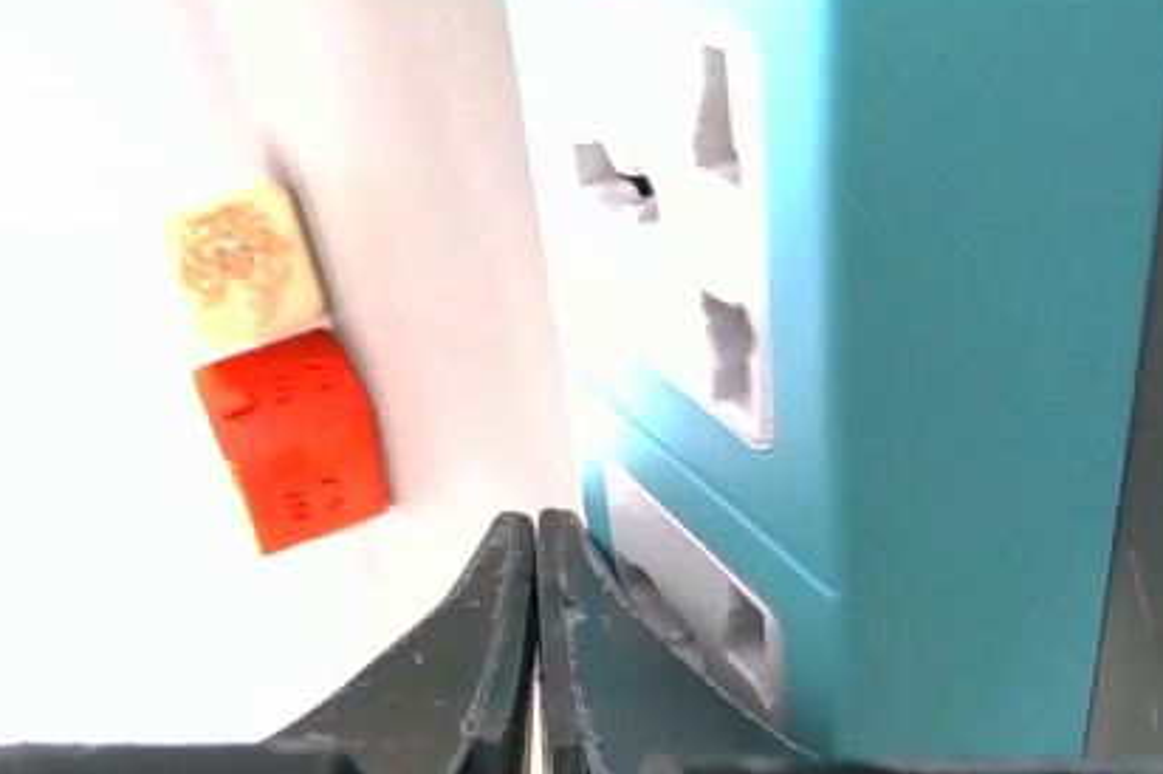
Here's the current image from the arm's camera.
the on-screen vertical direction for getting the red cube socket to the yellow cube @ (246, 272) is up
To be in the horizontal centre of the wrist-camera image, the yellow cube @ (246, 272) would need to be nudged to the right.
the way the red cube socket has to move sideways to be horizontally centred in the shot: right.
